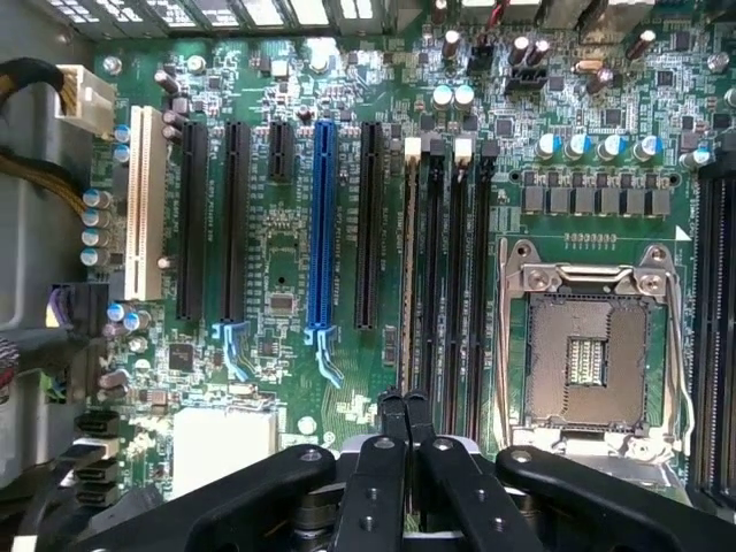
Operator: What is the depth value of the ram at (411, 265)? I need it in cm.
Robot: Estimated at 19.1 cm.
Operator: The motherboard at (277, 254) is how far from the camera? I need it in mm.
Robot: The motherboard at (277, 254) sits about 208 mm away.
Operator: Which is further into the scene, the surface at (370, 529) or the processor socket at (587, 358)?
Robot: Farther: the processor socket at (587, 358)
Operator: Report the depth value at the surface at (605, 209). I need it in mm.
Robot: Depth: 188 mm.
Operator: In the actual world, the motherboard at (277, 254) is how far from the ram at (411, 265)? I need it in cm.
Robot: ~6.2 cm
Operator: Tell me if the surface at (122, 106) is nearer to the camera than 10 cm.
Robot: no
